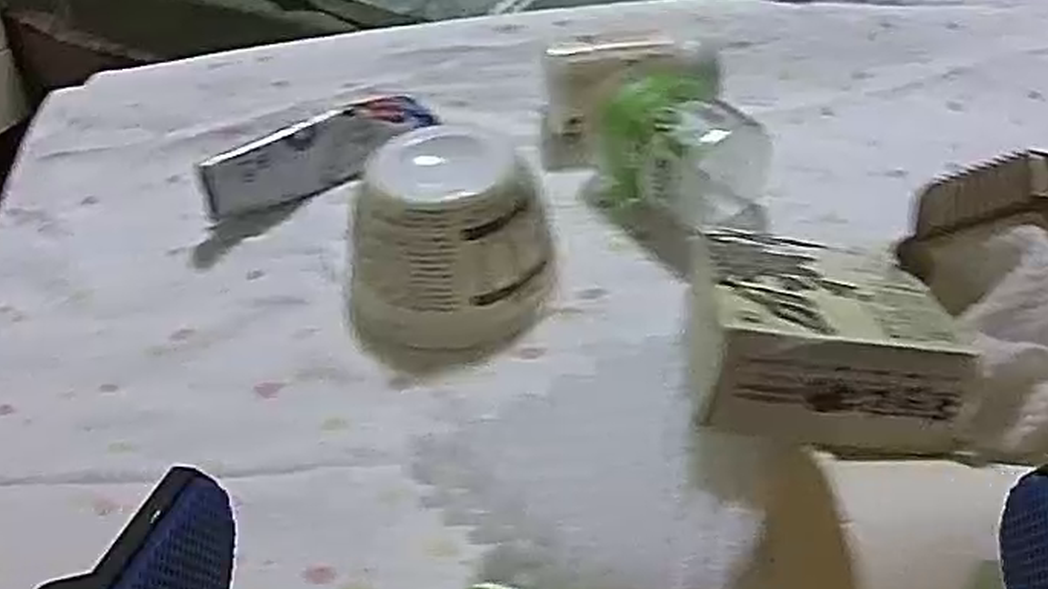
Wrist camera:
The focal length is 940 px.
upturned bowl (x, y):
(450, 244)
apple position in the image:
not visible
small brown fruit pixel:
not visible
